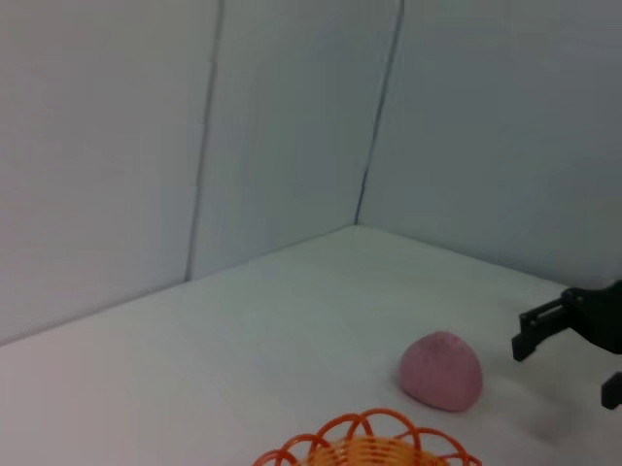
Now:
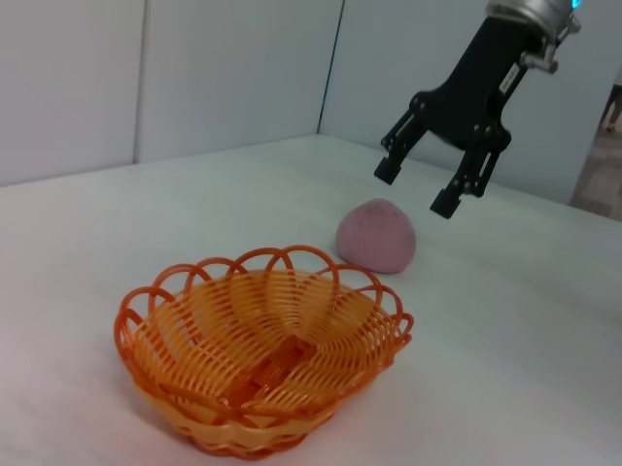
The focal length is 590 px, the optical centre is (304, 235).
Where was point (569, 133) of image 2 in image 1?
[613, 229]
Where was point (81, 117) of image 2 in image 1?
[142, 245]
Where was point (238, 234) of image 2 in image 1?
[300, 367]
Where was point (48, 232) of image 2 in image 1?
[117, 380]
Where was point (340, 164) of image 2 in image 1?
[384, 263]
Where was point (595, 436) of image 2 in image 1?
out of view
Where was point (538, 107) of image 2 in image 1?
[581, 203]
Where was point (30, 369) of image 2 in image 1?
out of view
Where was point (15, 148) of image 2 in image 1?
[80, 283]
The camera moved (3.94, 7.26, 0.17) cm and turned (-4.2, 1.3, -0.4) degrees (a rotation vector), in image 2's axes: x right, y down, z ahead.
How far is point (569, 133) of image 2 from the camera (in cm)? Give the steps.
In image 1: (613, 229)
Lens distortion: small
Corrected for the turn = (613, 229) rotated by (4.2, -1.3, 0.4) degrees = (597, 188)
Shift in y = 188 - 133 = 55 px
Pixels from centre = 188 - 235 = -47 px
Depth = (focal length × move down - pixels from centre × move ahead) / shift = (590 × 7.26 - (-47) × 0.17) / 55 = (4283.4 - (-7.99)) / 55 = 4291.39 / 55 = 78.0 cm
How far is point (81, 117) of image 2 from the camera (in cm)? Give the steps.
In image 1: (142, 245)
Lens distortion: small
Corrected for the turn = (142, 245) rotated by (4.2, -1.3, 0.4) degrees = (127, 200)
Shift in y = 200 - 117 = 83 px
Pixels from centre = 200 - 235 = -35 px
Depth = (focal length × move down - pixels from centre × move ahead) / shift = (590 × 7.26 - (-35) × 0.17) / 83 = (4283.4 - (-5.95)) / 83 = 4289.35 / 83 = 51.7 cm
